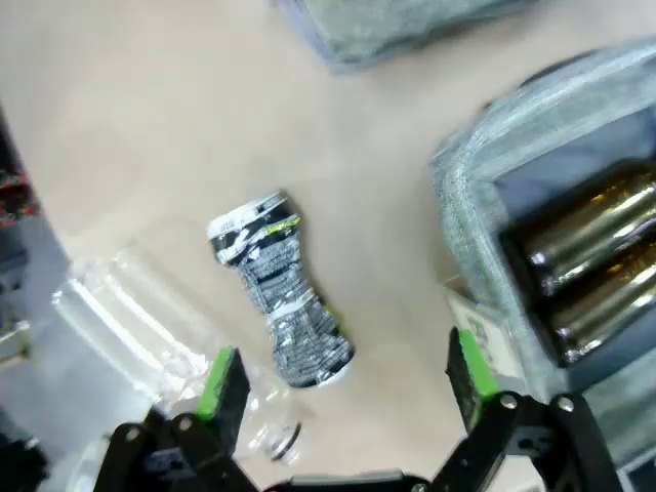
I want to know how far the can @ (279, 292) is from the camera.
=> Roughly 0.232 metres from the viewpoint.
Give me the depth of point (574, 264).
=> The camera is 0.184 metres from point (574, 264).
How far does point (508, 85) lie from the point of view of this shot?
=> It's roughly 0.209 metres from the lens.
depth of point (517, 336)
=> It's 0.173 metres away.
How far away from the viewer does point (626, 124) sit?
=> Somewhere near 0.197 metres.
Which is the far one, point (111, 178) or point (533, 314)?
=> I think point (111, 178).
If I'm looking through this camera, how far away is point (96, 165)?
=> Around 0.272 metres.
